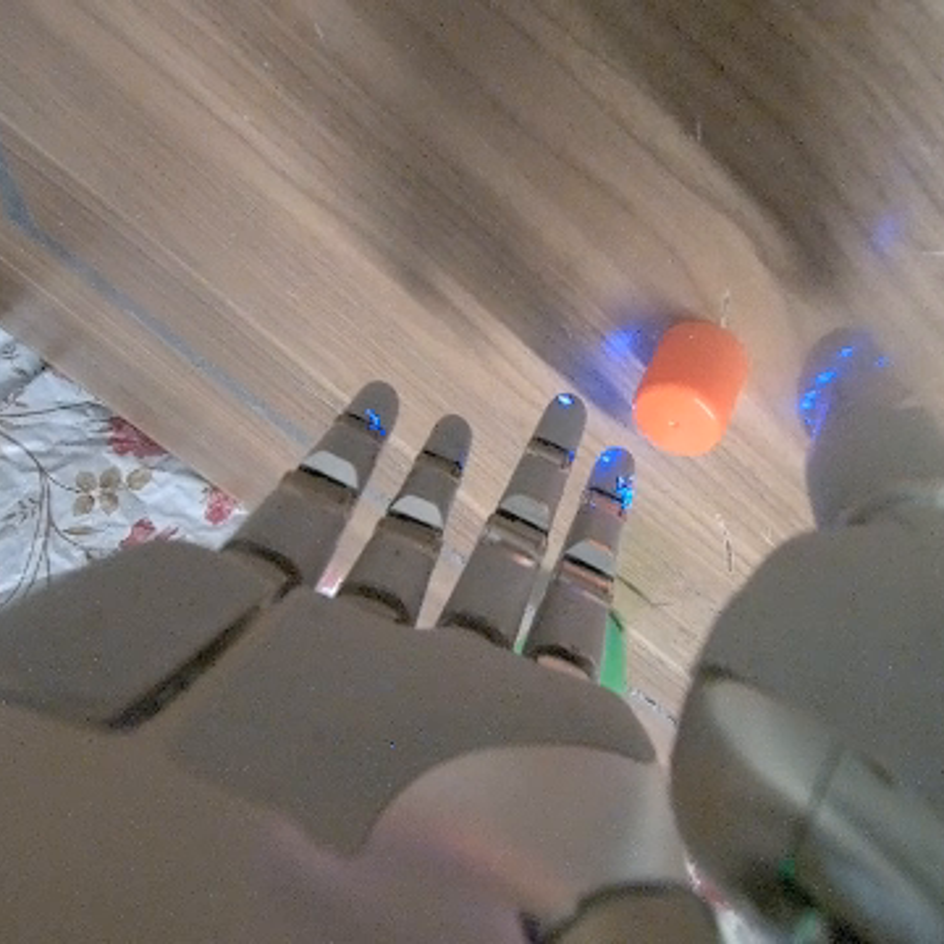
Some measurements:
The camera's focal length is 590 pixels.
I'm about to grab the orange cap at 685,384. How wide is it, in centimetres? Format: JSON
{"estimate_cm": 2.5}
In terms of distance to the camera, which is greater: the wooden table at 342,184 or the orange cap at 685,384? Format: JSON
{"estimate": "wooden table"}
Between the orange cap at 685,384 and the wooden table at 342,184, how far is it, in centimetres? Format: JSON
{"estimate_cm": 12.7}
